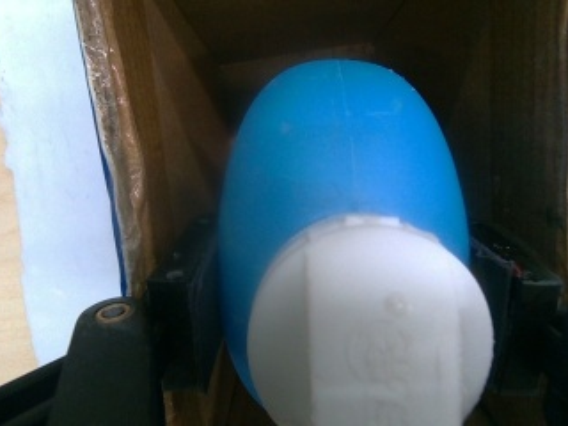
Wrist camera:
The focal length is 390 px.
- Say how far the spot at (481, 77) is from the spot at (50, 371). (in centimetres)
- About 12.5 cm.
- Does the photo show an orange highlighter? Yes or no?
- No
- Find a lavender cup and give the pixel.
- I don't see a lavender cup.
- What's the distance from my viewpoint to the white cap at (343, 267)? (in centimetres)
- I'd estimate 5.7 cm.
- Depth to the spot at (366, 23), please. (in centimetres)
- Somewhere near 18.1 cm.
